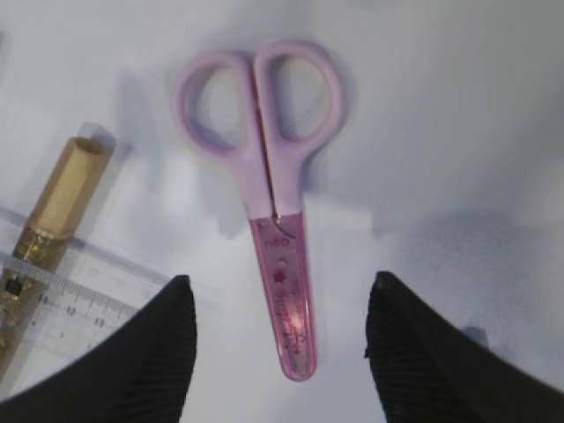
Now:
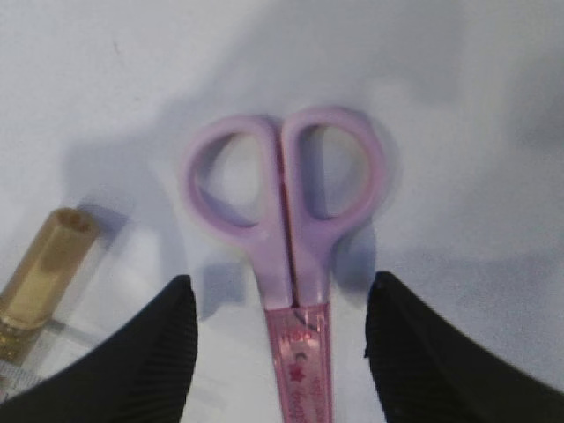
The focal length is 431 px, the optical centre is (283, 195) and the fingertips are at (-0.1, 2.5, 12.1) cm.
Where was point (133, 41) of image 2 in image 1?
out of view
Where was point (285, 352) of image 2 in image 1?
[268, 256]
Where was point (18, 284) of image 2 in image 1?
[46, 199]
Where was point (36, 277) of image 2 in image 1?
[60, 195]
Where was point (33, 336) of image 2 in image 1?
[61, 247]
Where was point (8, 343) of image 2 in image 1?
[39, 251]
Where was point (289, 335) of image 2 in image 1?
[271, 242]
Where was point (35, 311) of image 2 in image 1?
[61, 223]
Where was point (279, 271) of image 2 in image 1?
[259, 186]
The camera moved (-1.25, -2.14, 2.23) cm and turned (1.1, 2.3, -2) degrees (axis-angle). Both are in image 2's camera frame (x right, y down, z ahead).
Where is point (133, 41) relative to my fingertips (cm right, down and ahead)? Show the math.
Match in image 1: out of view, so can't triangulate
Depth ~ 10.6 cm
Right of the camera = (x - centre x) * depth / focal length = (133 - 283) * 10.6 / 431 = -3.7 cm
Down from the camera = (y - centre y) * depth / focal length = (41 - 195) * 10.6 / 431 = -3.8 cm
From the fingertips = (right, down, depth) - fingertips = (-3.7, -3.8, 10.6) - (-0.1, 2.5, 12.1) = (-3.6, -6.3, -1.5) cm
Is that point where the fingertips would close? no
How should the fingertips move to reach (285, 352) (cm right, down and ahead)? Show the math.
Match in image 1: (268, 256)
Lens distortion: small
Without the rotation = (268, 256) rotated by (-1.1, -2.3, 2) degrees = (248, 264)
Shift in y = 264 - 352 = -88 px
Pixels from centre = 264 - 195 = 69 px
Depth = (focal length * move down - pixels from centre * move ahead) / shift = (431 * (-2.14) - 69 * 2.23) / (-88) = (-922.34 - 153.87) / (-88) = -1076.21 / (-88) = 12.2 cm
Right of the camera = (x - centre x) * depth / focal length = (285 - 283) * 12.2 / 431 = 0.1 cm
Down from the camera = (y - centre y) * depth / focal length = (352 - 195) * 12.2 / 431 = 4.4 cm
From the fingertips = (right, down, depth) - fingertips = (0.1, 4.4, 12.2) - (-0.1, 2.5, 12.1) = (0.2, 1.9, 0.1) cm
Is that point where the fingertips would close? no
